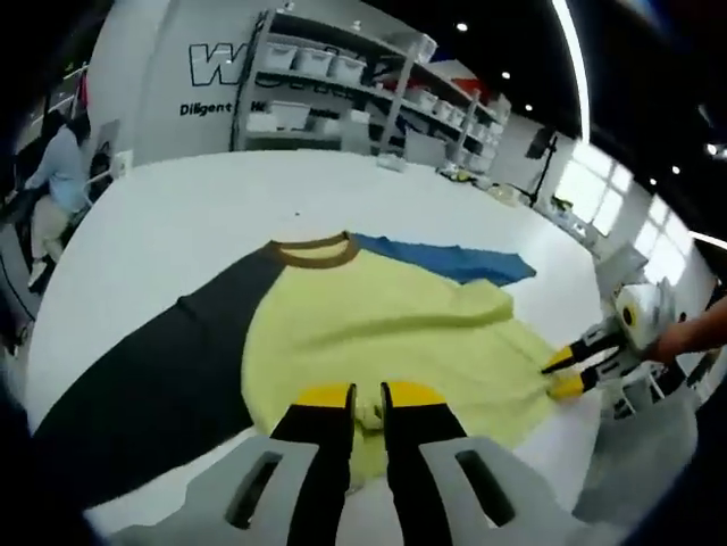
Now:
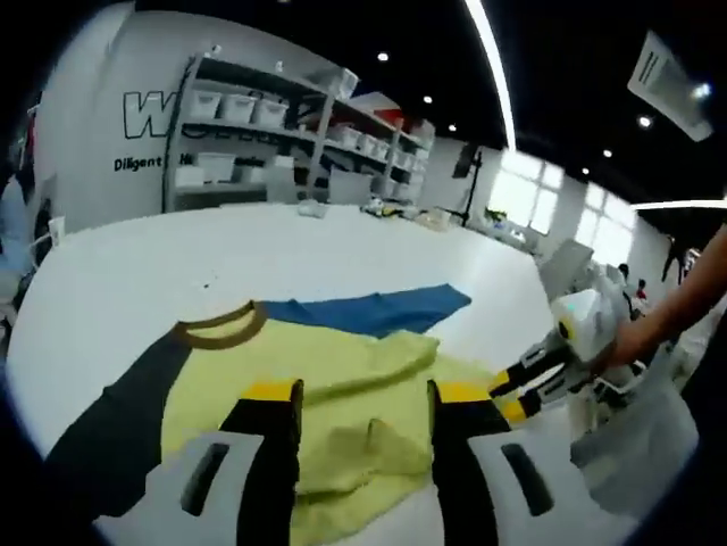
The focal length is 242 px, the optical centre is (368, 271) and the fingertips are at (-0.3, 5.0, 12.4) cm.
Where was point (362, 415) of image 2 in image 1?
[442, 350]
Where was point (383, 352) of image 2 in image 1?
[464, 296]
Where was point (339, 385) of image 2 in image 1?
[424, 317]
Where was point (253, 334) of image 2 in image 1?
[347, 261]
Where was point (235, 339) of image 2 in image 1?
[329, 262]
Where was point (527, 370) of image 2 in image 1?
[588, 348]
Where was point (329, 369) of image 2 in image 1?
[416, 301]
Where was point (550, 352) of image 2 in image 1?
[607, 334]
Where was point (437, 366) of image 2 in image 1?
[509, 323]
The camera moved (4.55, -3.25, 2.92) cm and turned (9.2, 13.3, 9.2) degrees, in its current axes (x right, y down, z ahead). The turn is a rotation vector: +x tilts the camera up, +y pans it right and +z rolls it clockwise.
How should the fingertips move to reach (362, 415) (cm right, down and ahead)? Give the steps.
Match in image 1: (442, 350)
Lens distortion: too large to triangulate
Depth by eye ≈ 20.8 cm
Right of the camera ≈ -0.5 cm
Down from the camera ≈ 14.1 cm
From the fingertips = (right, down, depth) − fingertips = (-0.5, 14.1, 20.8) − (-0.3, 5.0, 12.4) = (-0.2, 9.1, 8.4) cm
Between the fingers? no
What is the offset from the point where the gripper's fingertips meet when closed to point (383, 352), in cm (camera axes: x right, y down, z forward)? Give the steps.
Match in image 1: (464, 296)
Lens distortion: too large to triangulate
Depth by eye ≈ 29.7 cm
Right of the camera ≈ 1.9 cm
Down from the camera ≈ 10.2 cm
From the fingertips = (right, down, depth) − fingertips = (1.9, 10.2, 29.7) − (-0.3, 5.0, 12.4) = (2.2, 5.2, 17.3) cm
Between the fingers? no
